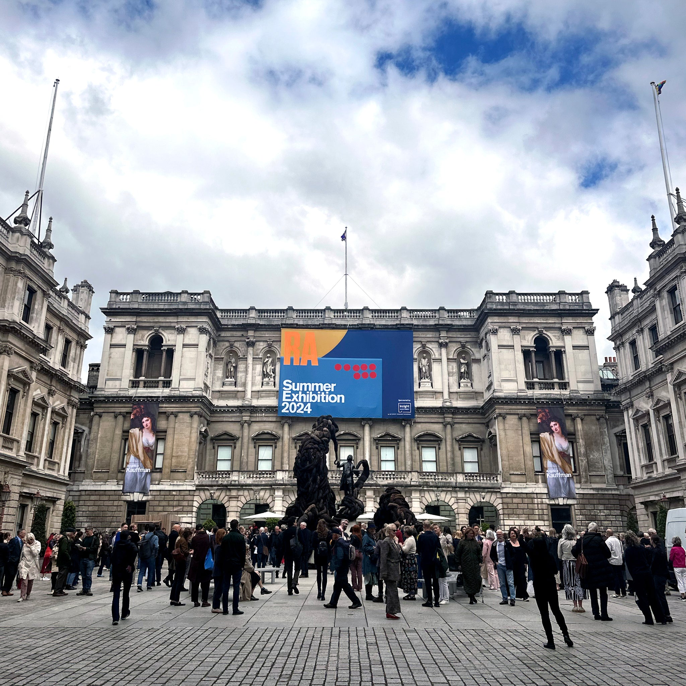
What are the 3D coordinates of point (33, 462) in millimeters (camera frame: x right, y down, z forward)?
(-16851, 6505, 33094)

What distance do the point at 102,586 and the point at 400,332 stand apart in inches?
1178

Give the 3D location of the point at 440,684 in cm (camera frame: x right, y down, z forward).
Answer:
(121, 422, 751)

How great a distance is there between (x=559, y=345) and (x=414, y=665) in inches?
1617

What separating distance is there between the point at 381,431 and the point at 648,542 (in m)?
30.9

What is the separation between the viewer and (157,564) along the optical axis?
20.6 metres

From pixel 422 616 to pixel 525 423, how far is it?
3284 cm

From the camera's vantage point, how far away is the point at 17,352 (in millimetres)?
30422

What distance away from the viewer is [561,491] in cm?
4128

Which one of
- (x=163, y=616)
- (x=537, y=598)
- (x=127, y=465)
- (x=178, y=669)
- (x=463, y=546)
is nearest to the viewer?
(x=178, y=669)

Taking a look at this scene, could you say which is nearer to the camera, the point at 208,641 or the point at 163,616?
the point at 208,641

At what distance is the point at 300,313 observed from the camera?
1962 inches

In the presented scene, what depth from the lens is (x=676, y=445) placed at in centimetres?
3306

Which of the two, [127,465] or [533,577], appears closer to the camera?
[533,577]

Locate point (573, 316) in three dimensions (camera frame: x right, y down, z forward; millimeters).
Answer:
(17796, -2026, 46812)

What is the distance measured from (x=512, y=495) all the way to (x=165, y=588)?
94.5 ft

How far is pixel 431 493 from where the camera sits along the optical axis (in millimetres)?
42375

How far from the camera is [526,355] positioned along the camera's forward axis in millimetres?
46719

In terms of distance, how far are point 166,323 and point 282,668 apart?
135 feet

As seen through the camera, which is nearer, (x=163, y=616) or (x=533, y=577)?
(x=533, y=577)

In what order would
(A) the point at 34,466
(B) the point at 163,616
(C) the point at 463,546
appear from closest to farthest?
(B) the point at 163,616
(C) the point at 463,546
(A) the point at 34,466

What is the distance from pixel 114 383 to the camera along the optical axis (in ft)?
150

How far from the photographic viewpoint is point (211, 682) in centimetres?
757
